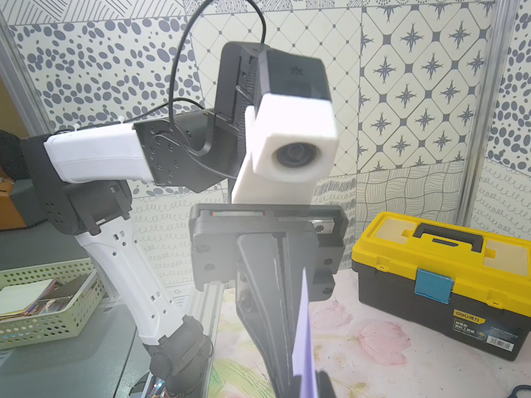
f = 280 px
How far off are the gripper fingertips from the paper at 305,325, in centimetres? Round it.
3 cm
